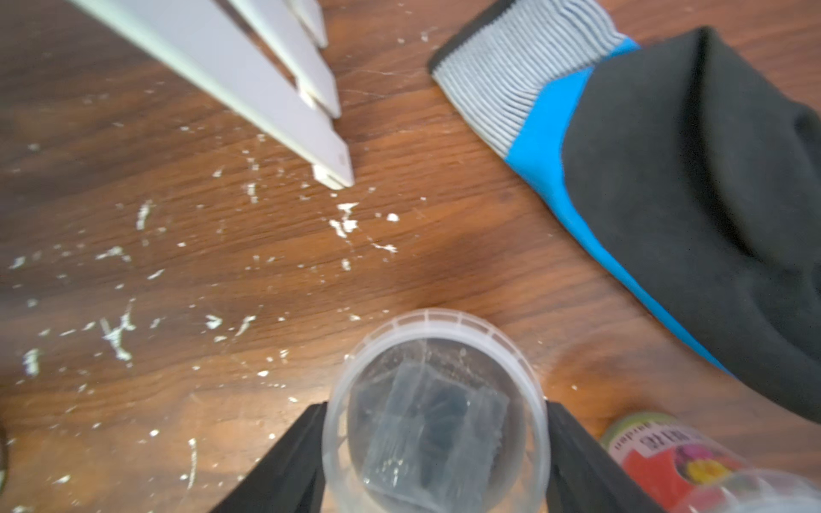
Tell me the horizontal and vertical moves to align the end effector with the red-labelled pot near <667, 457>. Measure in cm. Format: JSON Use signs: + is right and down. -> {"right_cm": 9.2, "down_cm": 3.1}
